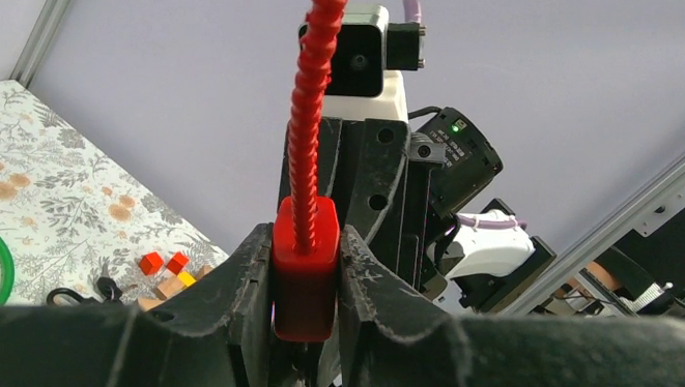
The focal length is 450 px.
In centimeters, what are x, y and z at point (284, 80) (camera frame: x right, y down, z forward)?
(-10.6, -20.5, 79.4)

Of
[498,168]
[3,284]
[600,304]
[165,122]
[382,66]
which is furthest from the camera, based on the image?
[600,304]

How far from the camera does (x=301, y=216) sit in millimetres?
109

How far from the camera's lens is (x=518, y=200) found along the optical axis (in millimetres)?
802

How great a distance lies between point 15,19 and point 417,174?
2.848 ft

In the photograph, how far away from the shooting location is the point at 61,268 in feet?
1.961

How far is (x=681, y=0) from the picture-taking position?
67.8cm

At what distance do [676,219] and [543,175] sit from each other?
292 mm

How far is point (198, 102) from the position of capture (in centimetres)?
82.8

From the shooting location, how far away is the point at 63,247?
2.047 feet

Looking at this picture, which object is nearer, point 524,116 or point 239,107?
point 524,116

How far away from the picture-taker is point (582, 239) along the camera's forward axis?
0.800m

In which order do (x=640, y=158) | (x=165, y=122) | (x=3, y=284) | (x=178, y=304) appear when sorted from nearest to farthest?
(x=178, y=304), (x=3, y=284), (x=640, y=158), (x=165, y=122)

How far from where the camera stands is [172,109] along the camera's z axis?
838 mm

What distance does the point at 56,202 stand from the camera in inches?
26.62

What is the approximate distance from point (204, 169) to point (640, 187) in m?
0.776

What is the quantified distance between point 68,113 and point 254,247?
94.6 cm

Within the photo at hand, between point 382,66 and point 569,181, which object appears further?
point 569,181

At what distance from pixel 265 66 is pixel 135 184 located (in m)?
0.346

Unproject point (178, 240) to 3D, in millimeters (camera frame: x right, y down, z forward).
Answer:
(-305, 87, 810)

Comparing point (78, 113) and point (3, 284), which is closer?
point (3, 284)

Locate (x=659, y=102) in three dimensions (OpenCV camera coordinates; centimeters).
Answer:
(49.7, -14.3, 72.6)

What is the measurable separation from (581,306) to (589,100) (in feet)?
1.643
